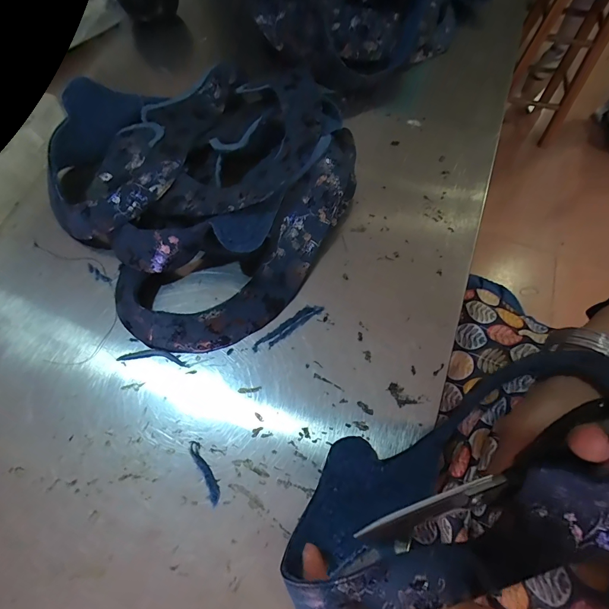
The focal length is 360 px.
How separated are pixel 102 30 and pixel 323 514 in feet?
2.15

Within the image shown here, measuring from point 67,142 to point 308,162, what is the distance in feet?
0.78

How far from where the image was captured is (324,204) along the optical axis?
0.32m

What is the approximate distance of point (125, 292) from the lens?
301 millimetres

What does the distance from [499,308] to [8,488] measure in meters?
0.54

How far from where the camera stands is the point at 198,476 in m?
0.26

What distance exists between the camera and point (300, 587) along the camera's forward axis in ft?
0.61

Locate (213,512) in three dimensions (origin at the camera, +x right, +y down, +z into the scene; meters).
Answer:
(-0.063, 0.143, 0.247)

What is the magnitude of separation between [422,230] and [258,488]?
0.884 ft

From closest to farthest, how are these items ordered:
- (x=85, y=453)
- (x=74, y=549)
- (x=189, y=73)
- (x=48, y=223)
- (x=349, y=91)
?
(x=74, y=549) → (x=85, y=453) → (x=48, y=223) → (x=349, y=91) → (x=189, y=73)

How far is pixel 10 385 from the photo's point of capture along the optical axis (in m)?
0.29

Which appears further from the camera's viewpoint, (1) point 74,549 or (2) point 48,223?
(2) point 48,223

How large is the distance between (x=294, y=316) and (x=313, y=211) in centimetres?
9.7

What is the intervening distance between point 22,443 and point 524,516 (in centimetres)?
35.1

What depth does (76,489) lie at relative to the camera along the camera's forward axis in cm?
25.4

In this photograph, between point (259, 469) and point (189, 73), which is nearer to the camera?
point (259, 469)

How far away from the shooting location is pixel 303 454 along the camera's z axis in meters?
0.26

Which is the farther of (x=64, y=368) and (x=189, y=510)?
(x=64, y=368)

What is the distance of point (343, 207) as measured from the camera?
0.35 metres

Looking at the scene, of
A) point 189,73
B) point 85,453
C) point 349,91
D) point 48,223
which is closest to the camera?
point 85,453

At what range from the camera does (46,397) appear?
0.28 meters

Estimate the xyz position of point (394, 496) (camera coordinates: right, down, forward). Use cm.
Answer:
(6.1, 13.0, 24.1)

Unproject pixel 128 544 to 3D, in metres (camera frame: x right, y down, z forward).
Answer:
(-0.117, 0.160, 0.239)
